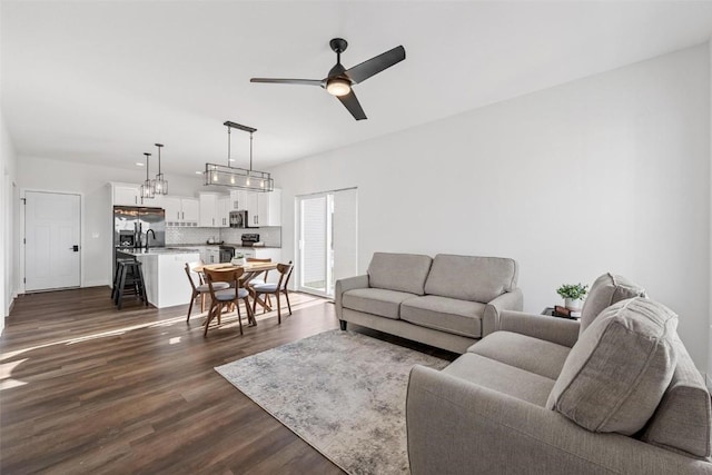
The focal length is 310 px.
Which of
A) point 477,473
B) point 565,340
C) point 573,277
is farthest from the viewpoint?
point 573,277

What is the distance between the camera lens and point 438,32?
2285 mm

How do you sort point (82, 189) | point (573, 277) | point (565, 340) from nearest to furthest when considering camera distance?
point (565, 340) < point (573, 277) < point (82, 189)

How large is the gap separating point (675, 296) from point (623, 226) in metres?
0.69

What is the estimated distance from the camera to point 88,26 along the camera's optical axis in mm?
2207

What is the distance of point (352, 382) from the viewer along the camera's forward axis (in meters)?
2.57

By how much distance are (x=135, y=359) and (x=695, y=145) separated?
17.4 ft

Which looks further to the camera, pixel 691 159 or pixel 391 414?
pixel 691 159

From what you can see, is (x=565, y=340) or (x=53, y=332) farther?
(x=53, y=332)

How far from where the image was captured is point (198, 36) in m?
2.32

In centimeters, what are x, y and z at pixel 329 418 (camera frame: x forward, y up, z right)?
(208, -122, -18)

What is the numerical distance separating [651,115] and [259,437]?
401 centimetres

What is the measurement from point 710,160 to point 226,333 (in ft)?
16.1

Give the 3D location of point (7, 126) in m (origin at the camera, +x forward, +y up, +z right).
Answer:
(4.20, 1.52, -4.75)

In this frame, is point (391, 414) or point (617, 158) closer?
point (391, 414)

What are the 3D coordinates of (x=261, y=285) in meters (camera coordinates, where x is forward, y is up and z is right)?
(4.68, -0.73, -1.43)

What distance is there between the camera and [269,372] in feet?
8.98

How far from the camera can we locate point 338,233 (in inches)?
220

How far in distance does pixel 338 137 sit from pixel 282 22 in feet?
8.68

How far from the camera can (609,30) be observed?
231 cm

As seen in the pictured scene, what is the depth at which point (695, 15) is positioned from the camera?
7.06 feet

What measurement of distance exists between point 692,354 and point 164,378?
4426mm

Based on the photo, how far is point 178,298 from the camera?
5.08 metres
